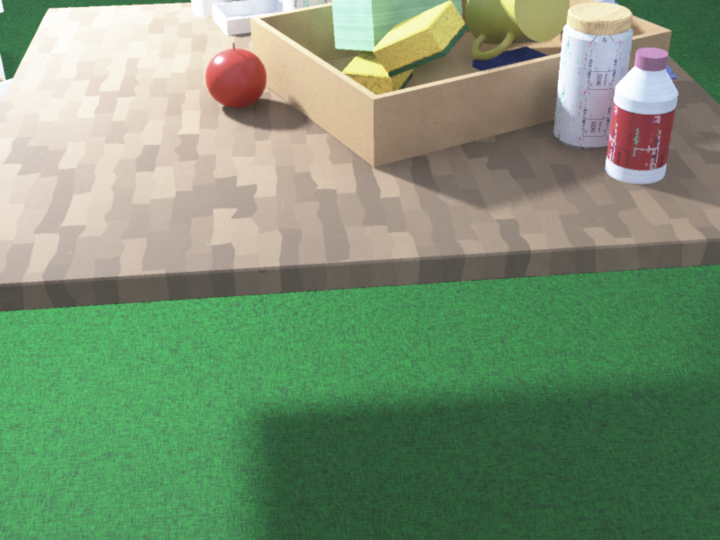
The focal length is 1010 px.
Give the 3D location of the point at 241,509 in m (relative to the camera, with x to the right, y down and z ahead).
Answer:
(-0.188, 0.381, 1.608)

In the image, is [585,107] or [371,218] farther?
[585,107]

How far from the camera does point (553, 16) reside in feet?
4.04

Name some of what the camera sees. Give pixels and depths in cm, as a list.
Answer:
- bottle (642, 121): 98.0 cm
- jar (591, 72): 103.2 cm
- tray (241, 13): 147.8 cm
- sponge (420, 39): 110.1 cm

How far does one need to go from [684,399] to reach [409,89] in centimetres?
104.6

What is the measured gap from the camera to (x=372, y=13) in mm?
1169

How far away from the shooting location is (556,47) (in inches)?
52.80

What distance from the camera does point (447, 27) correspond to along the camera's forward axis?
3.629 feet

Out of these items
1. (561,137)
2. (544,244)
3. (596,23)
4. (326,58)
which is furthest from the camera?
(326,58)

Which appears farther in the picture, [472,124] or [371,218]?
[472,124]

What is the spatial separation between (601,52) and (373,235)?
30.9 cm

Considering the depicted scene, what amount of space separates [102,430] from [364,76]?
0.91 m

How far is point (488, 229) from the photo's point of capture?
94.0 centimetres

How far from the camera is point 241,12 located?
4.845 ft

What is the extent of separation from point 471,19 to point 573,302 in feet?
3.08

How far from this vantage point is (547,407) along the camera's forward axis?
71.40 inches

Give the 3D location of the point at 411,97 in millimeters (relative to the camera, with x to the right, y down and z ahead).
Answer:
(53, -176, 1033)

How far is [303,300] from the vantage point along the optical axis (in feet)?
6.94
